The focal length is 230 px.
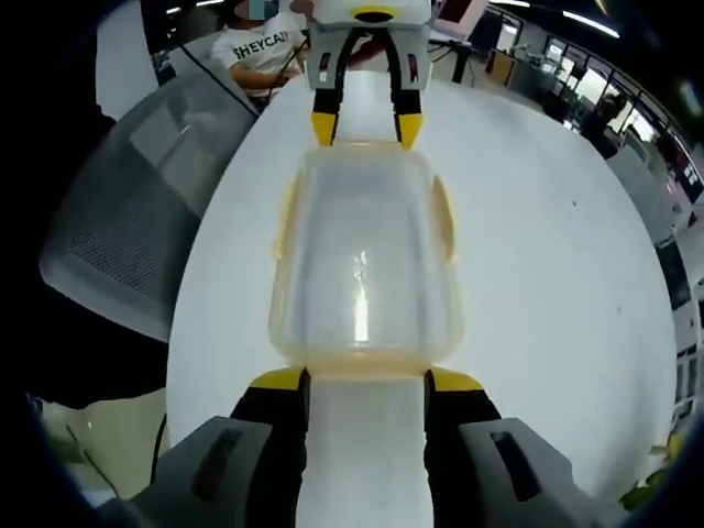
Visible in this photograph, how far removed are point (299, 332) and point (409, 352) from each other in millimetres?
83

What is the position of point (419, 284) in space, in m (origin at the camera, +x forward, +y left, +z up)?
(0.184, -0.048, -0.013)

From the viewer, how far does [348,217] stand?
212 millimetres

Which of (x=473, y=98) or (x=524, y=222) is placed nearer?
(x=524, y=222)

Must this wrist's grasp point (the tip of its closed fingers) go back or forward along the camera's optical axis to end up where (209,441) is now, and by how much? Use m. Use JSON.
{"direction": "back", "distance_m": 0.086}

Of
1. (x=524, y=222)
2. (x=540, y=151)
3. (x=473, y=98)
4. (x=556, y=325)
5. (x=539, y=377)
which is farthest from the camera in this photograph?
(x=473, y=98)

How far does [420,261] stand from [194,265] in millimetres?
233

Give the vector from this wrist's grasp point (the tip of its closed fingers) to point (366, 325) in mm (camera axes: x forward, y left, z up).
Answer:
(40, 6, 13)

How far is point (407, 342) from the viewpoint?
163 millimetres

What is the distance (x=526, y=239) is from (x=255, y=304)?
30.9 centimetres

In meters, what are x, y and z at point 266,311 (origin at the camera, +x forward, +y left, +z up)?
(0.190, 0.081, -0.038)

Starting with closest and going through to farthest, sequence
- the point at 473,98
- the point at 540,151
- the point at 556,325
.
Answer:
1. the point at 556,325
2. the point at 540,151
3. the point at 473,98

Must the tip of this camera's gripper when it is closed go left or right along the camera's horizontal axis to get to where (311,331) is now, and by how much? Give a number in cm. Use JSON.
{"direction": "left", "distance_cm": 4.7}

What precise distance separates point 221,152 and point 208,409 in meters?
0.356

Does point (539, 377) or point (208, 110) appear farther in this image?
point (208, 110)

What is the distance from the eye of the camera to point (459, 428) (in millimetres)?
56

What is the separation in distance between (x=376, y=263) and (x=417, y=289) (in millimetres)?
39

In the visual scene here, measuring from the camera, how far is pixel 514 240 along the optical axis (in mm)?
232

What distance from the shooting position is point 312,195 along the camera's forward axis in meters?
0.223

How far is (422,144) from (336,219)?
0.202 m

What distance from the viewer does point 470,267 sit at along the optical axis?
0.214 metres

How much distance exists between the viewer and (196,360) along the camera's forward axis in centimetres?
16.5

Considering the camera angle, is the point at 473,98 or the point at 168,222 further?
the point at 473,98

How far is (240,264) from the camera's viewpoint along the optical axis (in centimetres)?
21.0

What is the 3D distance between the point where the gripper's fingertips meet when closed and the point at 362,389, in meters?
0.054

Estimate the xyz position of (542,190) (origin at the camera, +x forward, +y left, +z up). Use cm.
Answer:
(28.1, -30.1, 12.7)

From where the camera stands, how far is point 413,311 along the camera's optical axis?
17.4 cm
